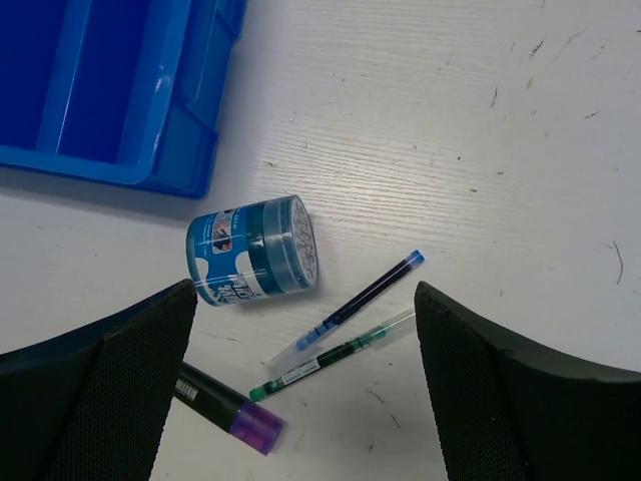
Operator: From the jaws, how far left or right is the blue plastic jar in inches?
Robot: left by 1.4 inches
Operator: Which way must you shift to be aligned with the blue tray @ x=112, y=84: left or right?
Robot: left
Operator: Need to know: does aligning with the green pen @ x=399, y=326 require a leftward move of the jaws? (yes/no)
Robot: no
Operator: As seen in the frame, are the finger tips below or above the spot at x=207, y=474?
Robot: above
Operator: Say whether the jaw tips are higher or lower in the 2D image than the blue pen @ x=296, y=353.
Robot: higher
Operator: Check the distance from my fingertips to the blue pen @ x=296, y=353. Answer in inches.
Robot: around 6.0 inches
